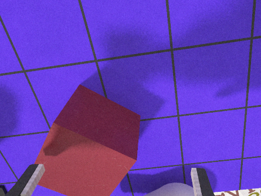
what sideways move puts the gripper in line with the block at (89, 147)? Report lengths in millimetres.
17 mm to the left
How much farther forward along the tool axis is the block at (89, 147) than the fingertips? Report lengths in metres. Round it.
0.01 m
